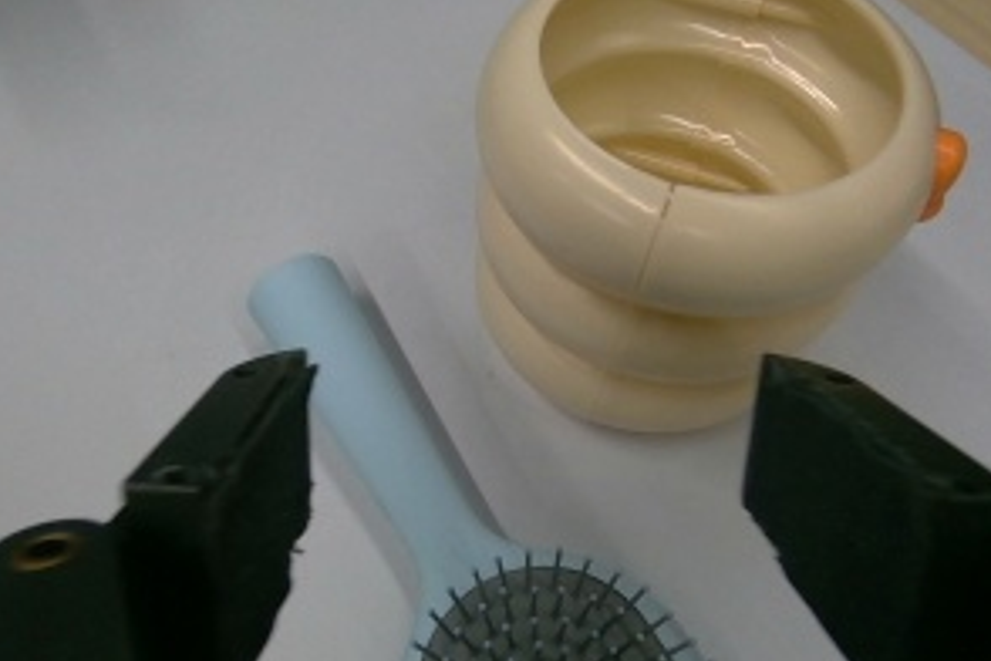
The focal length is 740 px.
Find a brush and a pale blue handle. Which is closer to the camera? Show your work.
Brush: at (554, 659), depth ≈ 17.2 cm
Pale blue handle: at (308, 311), depth ≈ 21.9 cm
Comparison: 17.2 < 21.9
Answer: brush
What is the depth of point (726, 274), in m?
0.144
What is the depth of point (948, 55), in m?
0.296
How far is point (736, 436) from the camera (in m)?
0.221
